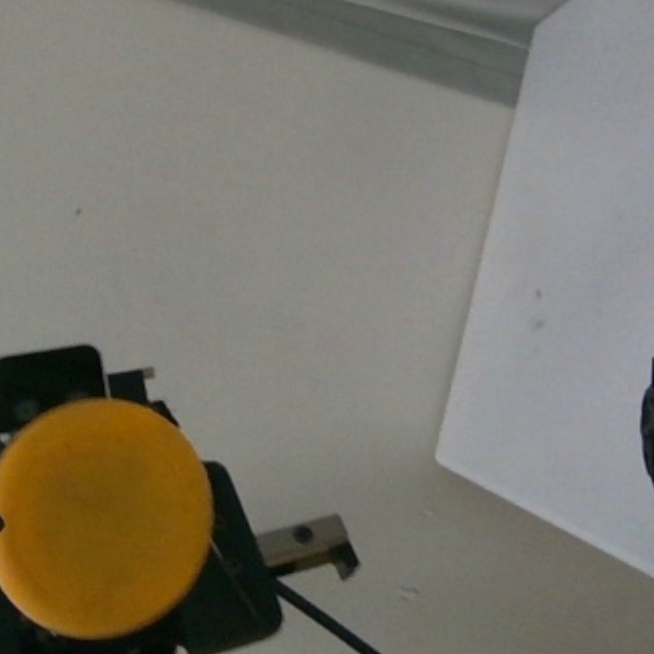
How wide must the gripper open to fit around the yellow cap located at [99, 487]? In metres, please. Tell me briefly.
The yellow cap located at [99, 487] has a width of 0.034 metres.
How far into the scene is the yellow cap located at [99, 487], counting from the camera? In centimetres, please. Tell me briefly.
The camera sees the yellow cap located at [99, 487] at a depth of 12.7 centimetres.
